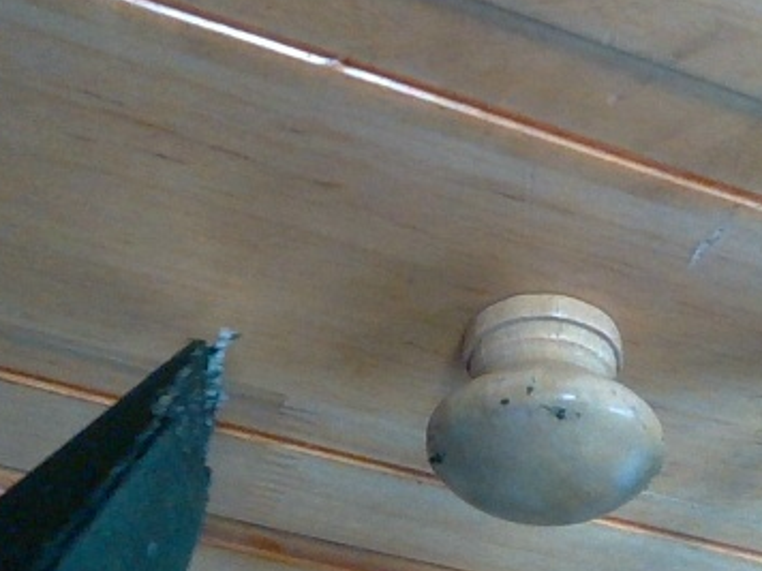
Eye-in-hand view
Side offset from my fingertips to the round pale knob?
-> right by 2 mm
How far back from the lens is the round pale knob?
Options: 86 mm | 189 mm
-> 86 mm
